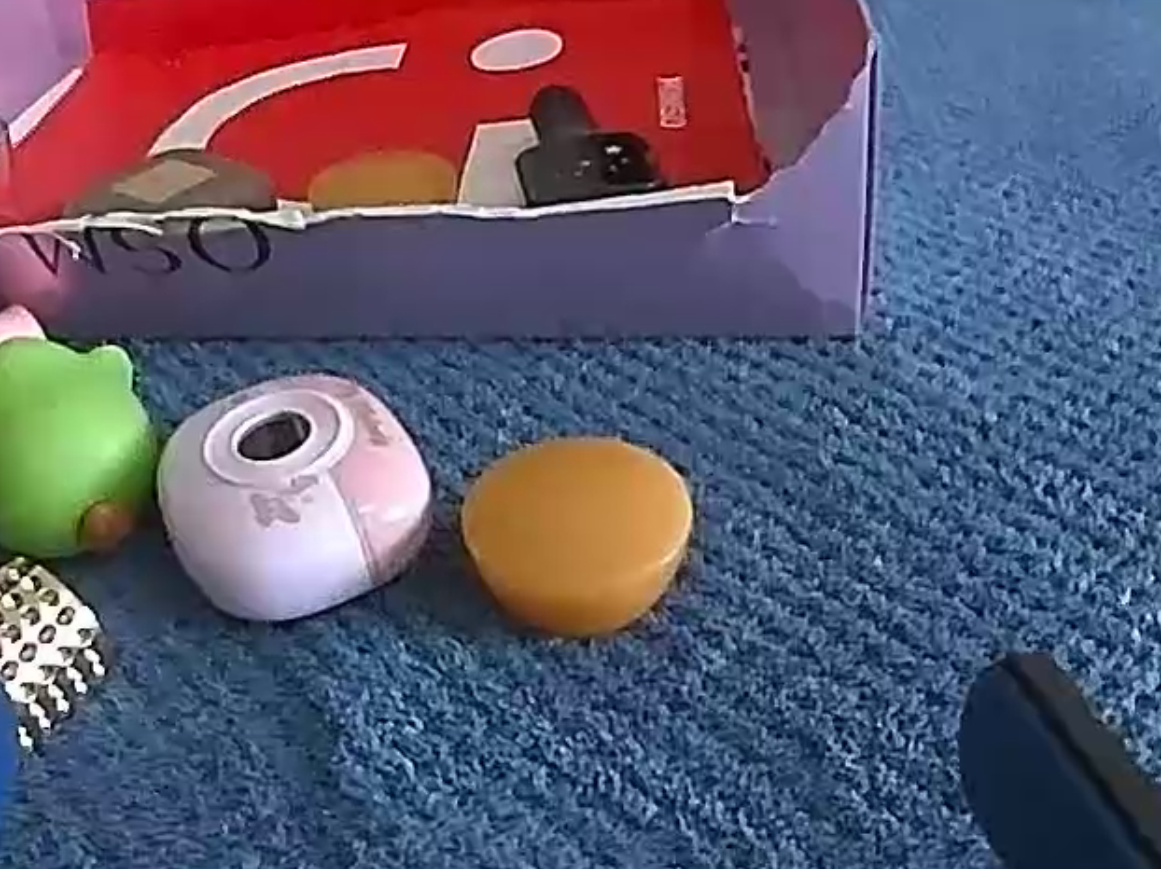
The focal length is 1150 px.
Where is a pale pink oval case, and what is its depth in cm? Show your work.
Location: (297, 510)
Opposite edges: (174, 549), (415, 443)
Size in the image = sqrt((415 - 174)^2 + (549 - 443)^2) = 263 px
Physical size: about 4.5 cm
Depth = focal length * physical size / size in the image = 1150 * 4.5 / 263 = 19.7 cm
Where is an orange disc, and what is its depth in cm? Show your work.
Location: (577, 537)
Opposite edges: (461, 538), (693, 538)
Size in the image = 693 - 461 = 232 px
Physical size: about 3.7 cm
Depth = focal length * physical size / size in the image = 1150 * 3.7 / 232 = 18.3 cm
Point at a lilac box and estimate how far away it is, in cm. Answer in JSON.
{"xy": [297, 276], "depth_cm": 24.7}
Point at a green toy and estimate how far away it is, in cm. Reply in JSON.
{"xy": [40, 448], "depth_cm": 19.8}
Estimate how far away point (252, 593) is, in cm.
18.2
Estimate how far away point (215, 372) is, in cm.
25.7
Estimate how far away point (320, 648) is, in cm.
18.6
